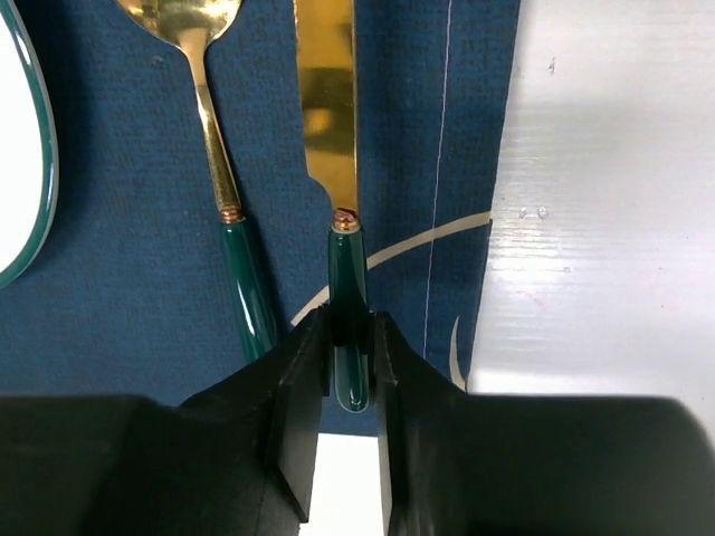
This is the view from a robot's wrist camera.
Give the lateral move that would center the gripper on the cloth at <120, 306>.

left: 9.9 centimeters

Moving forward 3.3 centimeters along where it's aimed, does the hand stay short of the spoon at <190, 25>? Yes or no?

yes

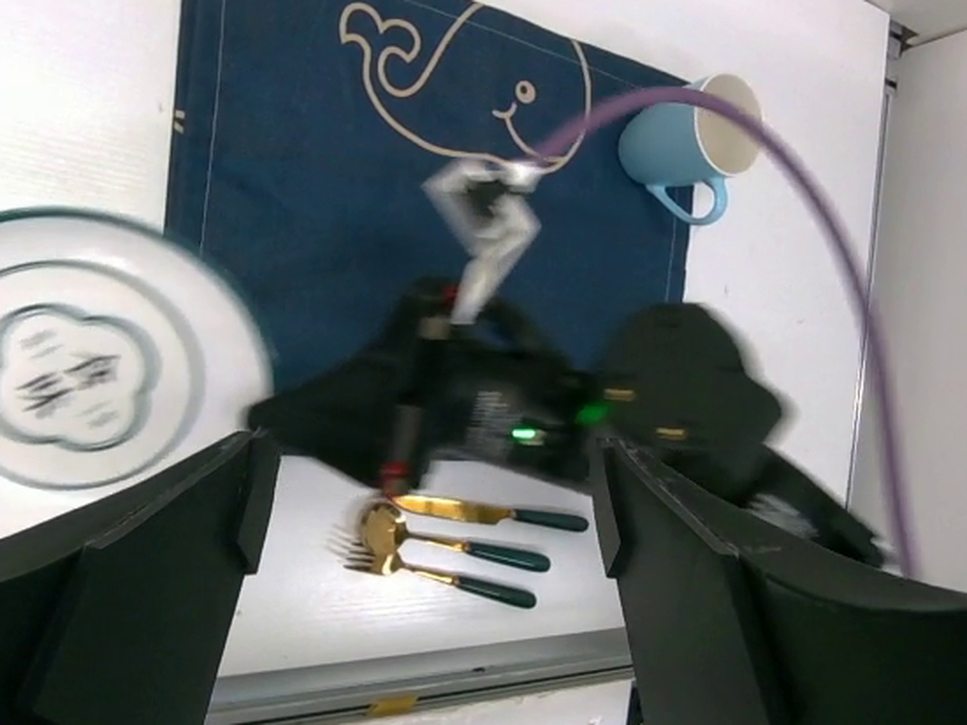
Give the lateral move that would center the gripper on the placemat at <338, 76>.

left: 8.4 centimeters

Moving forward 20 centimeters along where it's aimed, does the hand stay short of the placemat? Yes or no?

yes

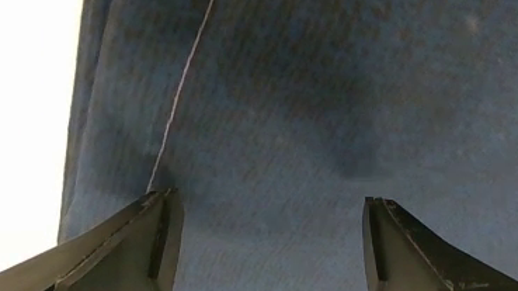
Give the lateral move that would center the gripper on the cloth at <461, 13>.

right: 4.5 centimeters

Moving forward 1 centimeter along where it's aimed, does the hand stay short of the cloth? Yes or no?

yes

